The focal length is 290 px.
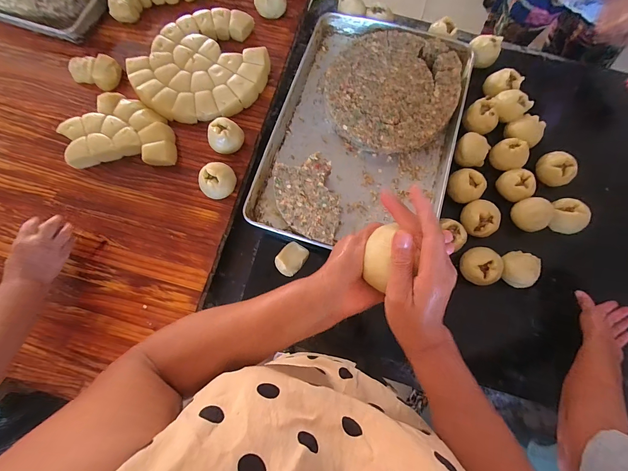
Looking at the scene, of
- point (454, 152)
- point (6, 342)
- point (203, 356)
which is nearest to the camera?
point (203, 356)

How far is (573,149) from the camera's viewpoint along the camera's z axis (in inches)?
30.67

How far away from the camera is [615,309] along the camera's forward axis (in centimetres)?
60.6

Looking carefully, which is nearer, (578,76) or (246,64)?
(246,64)

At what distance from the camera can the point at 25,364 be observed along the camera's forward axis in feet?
1.816

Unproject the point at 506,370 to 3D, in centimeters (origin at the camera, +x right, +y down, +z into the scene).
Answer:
(38.7, 27.3, 59.2)

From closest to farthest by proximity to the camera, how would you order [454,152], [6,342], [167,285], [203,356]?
[203,356] → [6,342] → [167,285] → [454,152]

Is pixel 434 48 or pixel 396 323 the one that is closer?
pixel 396 323

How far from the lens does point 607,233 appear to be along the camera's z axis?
27.45 inches

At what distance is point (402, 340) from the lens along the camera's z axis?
0.295 m

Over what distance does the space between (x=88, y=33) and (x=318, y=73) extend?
1.981 feet

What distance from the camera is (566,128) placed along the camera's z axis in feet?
2.605

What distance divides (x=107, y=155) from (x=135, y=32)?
1.269ft

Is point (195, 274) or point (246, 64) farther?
point (246, 64)

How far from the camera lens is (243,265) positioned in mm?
661

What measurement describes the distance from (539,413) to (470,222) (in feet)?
1.312

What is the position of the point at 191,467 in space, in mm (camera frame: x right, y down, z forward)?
(-73, 138, 175)

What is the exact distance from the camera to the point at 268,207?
676mm

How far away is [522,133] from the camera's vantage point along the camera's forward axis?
0.675 m

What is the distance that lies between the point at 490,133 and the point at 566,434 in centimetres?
61.5

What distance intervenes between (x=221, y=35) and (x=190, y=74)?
141mm

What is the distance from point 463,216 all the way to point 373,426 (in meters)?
0.522

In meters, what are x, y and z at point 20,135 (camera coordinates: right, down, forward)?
(-0.711, -0.243, 0.711)
